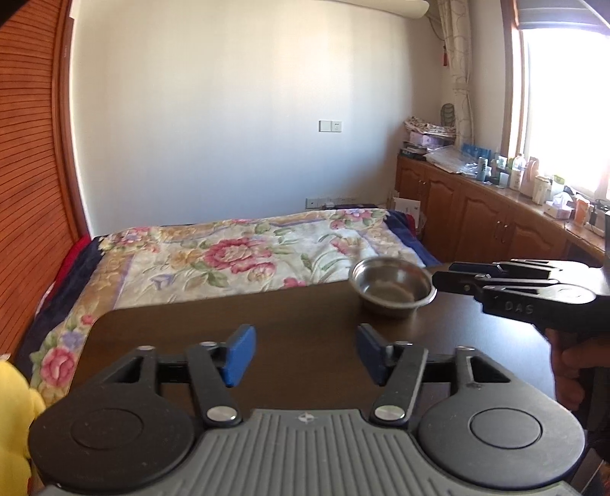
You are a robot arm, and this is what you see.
1. Find a floral quilt and give the pixel.
(236,255)
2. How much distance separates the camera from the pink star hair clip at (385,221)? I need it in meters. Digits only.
No pink star hair clip in this image.
3. Given the spot at pixel (519,134) and the spot at pixel (192,285), return the one closer to the camera.
spot at pixel (192,285)
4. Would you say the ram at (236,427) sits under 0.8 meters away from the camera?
Not in this picture.
